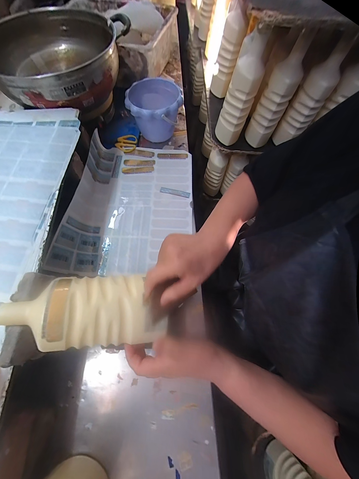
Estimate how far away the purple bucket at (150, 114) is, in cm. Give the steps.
Edge pixels: (154, 77), (154, 143)
Real size ≈ 20.1 cm
Apparent size = 143 - 77 = 66 px
Focal length ≈ 180 px
Distance from the camera = focal length * real size / apparent size = 180 * 20.1 / 66 = 54.8 cm
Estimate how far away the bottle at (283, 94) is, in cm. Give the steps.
Edge pixels: (311, 28), (252, 146)
Real size ≈ 34.9 cm
Apparent size = sqrt((311 - 252)^2 + (146 - 28)^2) = 132 px
Distance from the camera = focal length * real size / apparent size = 180 * 34.9 / 132 = 47.6 cm
